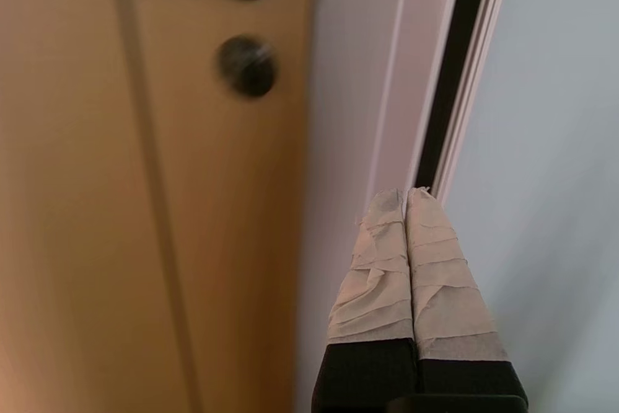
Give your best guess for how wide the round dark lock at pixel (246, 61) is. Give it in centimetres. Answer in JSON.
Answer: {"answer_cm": 6.0}
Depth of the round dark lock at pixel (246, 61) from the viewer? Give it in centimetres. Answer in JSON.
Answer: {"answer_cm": 39.2}
